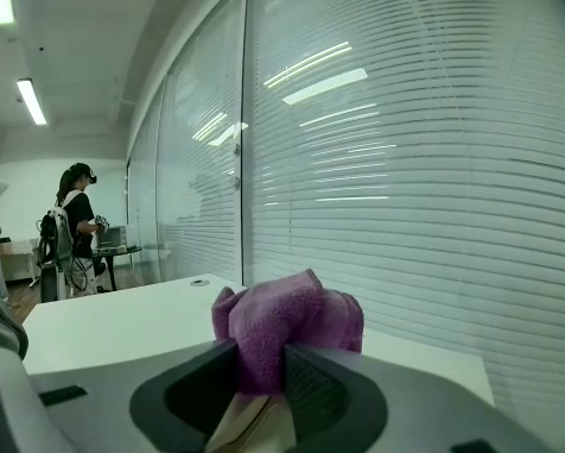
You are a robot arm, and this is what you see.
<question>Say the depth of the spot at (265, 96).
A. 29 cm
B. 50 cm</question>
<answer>B</answer>
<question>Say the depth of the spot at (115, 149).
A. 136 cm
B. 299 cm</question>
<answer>B</answer>
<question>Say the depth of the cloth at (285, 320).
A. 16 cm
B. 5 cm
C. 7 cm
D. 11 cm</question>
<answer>C</answer>
